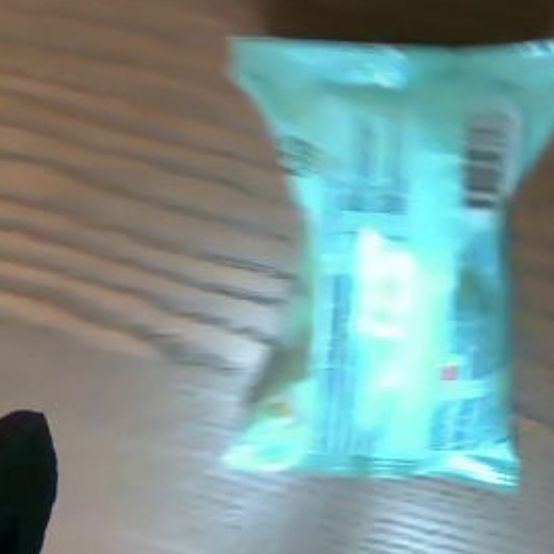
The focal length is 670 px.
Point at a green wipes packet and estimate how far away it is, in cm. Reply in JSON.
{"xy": [416, 129], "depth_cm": 15.8}
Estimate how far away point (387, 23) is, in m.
0.188
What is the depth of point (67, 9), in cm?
19.5
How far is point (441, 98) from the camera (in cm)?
16.0
